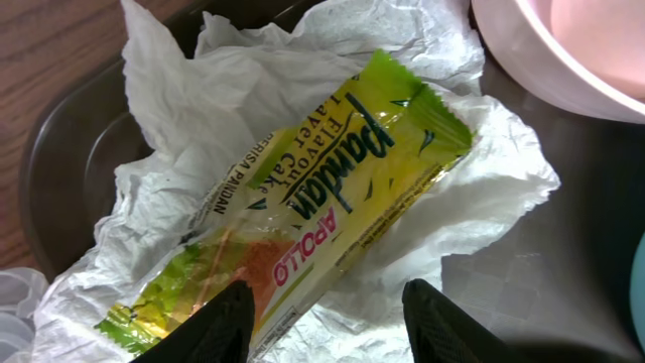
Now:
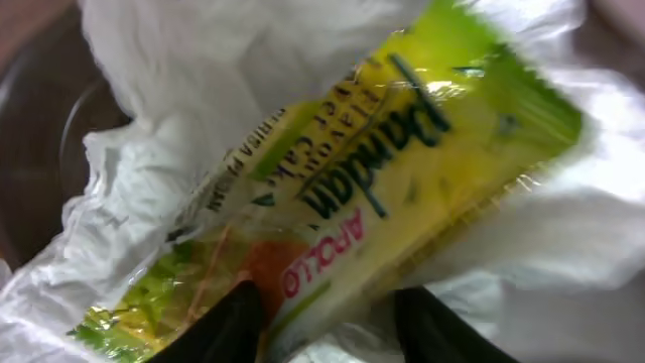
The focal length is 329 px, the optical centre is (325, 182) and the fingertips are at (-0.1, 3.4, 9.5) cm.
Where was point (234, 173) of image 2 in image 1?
[236, 183]
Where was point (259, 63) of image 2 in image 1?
[253, 107]
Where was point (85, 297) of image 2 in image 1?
[110, 298]
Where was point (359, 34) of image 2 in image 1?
[326, 84]
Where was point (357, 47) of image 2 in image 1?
[324, 89]
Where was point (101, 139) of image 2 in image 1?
[128, 169]
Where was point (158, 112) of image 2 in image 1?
[177, 148]
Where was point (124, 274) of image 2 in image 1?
[143, 275]
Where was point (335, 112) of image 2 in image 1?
[310, 135]
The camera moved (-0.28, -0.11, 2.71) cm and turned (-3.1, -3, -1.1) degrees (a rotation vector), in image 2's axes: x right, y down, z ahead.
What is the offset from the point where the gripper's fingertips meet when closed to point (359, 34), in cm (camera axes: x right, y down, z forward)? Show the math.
Same point in image 1: (326, 84)
Lens distortion: small
Without the rotation = (326, 84) rotated by (3.1, 3, 1.1) degrees = (346, 64)
Parallax in y = 64 - 34 = 30 px
Pixels from centre = 64 - 182 = -118 px
Depth = (focal length * move down - pixels from centre * move ahead) / parallax = (329 * (-0.11) - (-118) * 2.71) / 30 = (-36.19 - (-319.78)) / 30 = 283.59 / 30 = 9.5 cm
Right of the camera = (x - centre x) * depth / focal length = (359 - 325) * 9.5 / 329 = 1.0 cm
Down from the camera = (y - centre y) * depth / focal length = (34 - 182) * 9.5 / 329 = -4.3 cm
From the fingertips = (right, down, depth) - fingertips = (1.0, -4.3, 9.5) - (-0.1, 3.4, 9.5) = (1.1, -7.7, 0.0) cm
Would closing now pinch that exact spot? no
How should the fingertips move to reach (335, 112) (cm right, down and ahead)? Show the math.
Same point in image 1: (310, 135)
Lens distortion: small
Without the rotation = (310, 135) rotated by (3.1, 3, 1.1) degrees = (328, 117)
Parallax in x = 328 - 335 = -7 px, too small to triangulate
Estimated depth: about 7.7 cm
Right of the camera = (x - centre x) * depth / focal length = (335 - 325) * 7.7 / 329 = 0.2 cm
Down from the camera = (y - centre y) * depth / focal length = (112 - 182) * 7.7 / 329 = -1.6 cm
From the fingertips = (right, down, depth) - fingertips = (0.2, -1.6, 7.7) - (-0.1, 3.4, 9.5) = (0.3, -5.0, -1.8) cm
Would closing now pinch that exact spot? no
